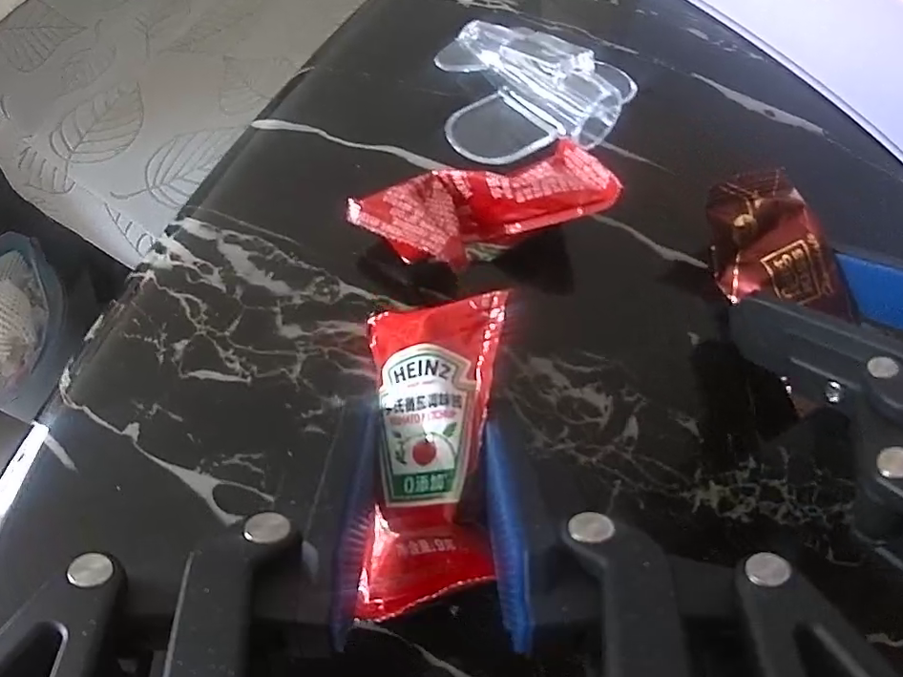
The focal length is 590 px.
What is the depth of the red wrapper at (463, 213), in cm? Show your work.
Real size ≈ 5.8 cm
Endpoints: (387, 241), (602, 164)
Apparent size = √((602 - 387)² + (241 - 164)²) = 228 px
Depth = focal length · real size / apparent size = 590 · 5.8 / 228 = 15.0 cm
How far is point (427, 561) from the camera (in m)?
0.11
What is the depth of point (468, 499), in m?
0.11
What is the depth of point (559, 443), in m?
0.13
